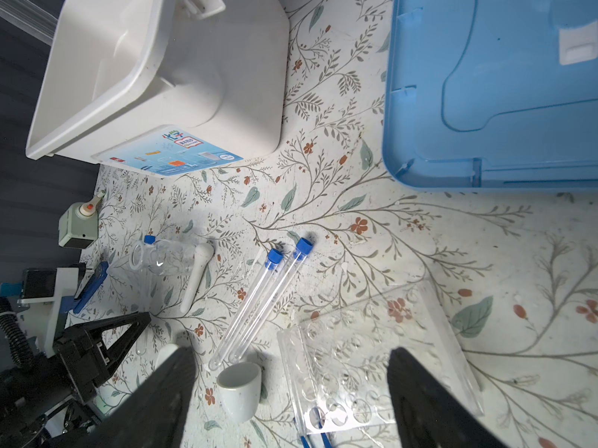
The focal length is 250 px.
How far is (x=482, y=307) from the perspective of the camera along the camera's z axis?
0.604 ft

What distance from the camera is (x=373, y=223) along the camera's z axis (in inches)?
9.27

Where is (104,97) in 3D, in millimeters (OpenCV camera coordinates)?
(-147, -89, 182)

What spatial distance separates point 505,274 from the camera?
18.1 centimetres

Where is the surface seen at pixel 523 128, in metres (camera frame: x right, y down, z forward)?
(0.160, -0.064, 0.183)

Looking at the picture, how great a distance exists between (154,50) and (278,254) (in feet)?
0.632

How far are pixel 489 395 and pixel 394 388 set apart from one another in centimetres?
13.4

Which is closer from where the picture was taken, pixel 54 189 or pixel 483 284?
pixel 483 284

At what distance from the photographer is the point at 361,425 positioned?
0.213 m

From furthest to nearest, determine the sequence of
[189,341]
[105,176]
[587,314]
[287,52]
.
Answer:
[105,176] > [189,341] > [287,52] > [587,314]

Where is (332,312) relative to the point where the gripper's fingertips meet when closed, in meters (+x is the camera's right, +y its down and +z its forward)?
(0.035, 0.030, 0.147)

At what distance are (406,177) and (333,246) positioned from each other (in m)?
0.089

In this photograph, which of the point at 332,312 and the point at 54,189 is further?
the point at 54,189

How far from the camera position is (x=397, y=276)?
0.713ft

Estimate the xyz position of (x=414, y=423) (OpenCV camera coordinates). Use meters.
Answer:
(0.036, 0.059, 0.082)

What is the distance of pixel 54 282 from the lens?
0.920 feet

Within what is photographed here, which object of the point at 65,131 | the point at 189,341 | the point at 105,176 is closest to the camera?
the point at 65,131

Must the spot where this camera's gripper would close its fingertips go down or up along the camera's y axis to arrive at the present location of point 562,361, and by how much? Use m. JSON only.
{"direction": "down", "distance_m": 0.030}

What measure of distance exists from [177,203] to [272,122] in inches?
8.86

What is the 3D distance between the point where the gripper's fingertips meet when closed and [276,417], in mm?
211

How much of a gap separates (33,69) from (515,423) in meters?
0.978

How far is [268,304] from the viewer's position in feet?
0.913

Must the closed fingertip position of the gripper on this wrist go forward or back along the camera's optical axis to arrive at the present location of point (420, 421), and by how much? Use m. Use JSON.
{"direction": "back", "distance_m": 0.017}

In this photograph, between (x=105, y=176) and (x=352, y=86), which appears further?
(x=105, y=176)

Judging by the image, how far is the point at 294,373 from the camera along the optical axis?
25.3cm

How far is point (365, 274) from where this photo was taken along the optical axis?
232 millimetres

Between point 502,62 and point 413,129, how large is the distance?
7.3 centimetres
